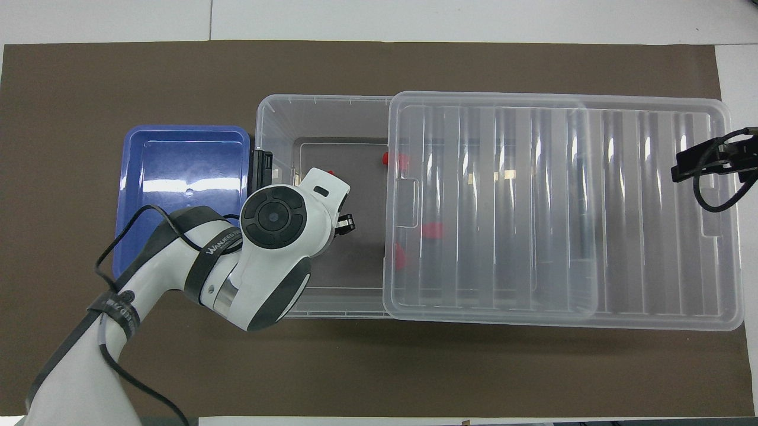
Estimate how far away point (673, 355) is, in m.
0.820
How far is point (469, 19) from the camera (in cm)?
91.0
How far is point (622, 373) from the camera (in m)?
0.816
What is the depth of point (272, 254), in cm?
44.0
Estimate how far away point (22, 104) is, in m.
0.888
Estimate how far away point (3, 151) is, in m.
0.879
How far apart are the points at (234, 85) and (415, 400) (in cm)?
76.7
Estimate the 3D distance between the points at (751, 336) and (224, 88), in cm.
121.3
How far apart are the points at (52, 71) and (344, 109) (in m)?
0.658
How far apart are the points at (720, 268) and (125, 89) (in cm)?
119.1
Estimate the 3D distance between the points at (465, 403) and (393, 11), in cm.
85.5
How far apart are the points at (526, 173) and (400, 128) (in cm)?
22.7
